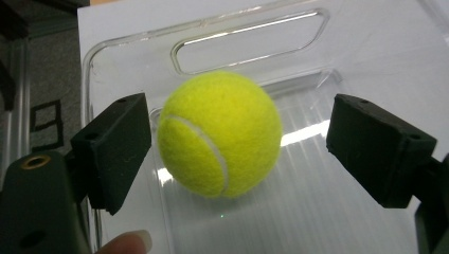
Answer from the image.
**Judging by the image, how wide do you think the tennis ball near (220, 131) is? Tell me briefly.**
Probably around 5.9 centimeters.

